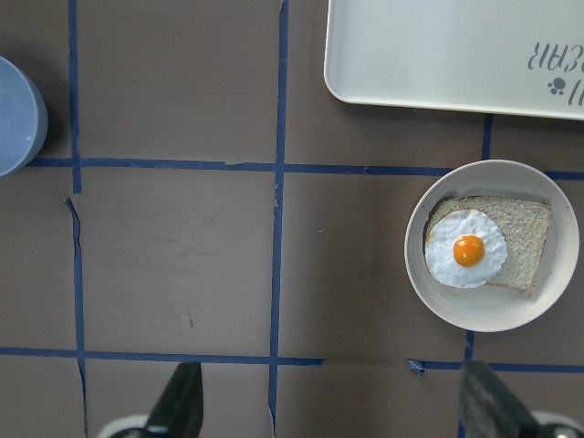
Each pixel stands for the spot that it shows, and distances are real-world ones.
range the spot at pixel (388,389) to the spot at pixel (131,124) = 17.7in
distance from the spot at pixel (326,167) to the spot at pixel (101,204) = 10.7in
the spot at pixel (263,328) distance from the spot at pixel (517,39) = 17.8in
depth reading for the spot at pixel (263,328) = 20.6in
camera range to the spot at pixel (272,286) = 20.3in
